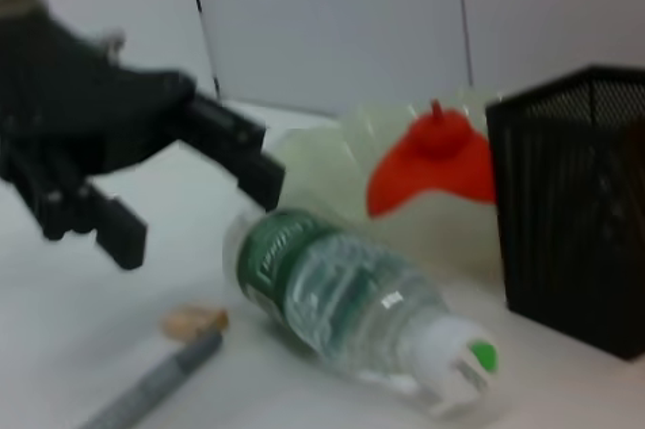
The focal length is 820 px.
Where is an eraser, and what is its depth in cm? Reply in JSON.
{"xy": [191, 322], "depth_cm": 44.4}
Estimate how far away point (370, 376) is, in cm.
38.1
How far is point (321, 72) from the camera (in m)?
0.811
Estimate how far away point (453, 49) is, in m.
0.653
